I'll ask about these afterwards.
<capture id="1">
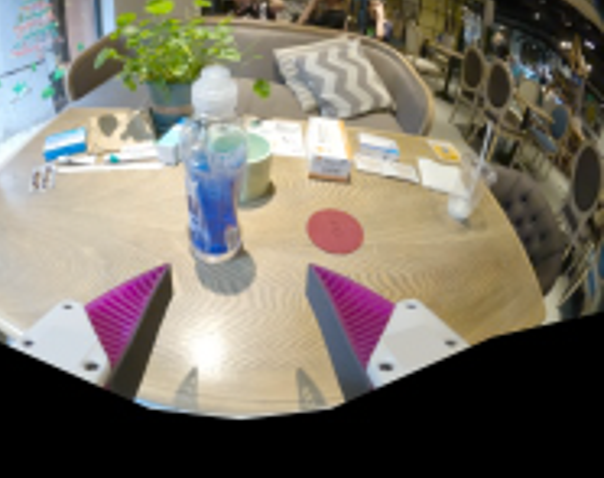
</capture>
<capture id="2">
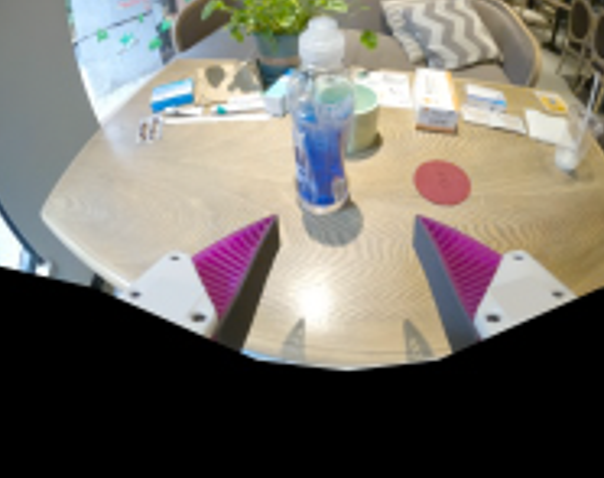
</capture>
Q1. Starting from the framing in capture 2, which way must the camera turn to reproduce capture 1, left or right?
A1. Right

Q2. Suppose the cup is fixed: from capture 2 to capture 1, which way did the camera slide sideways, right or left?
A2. Right

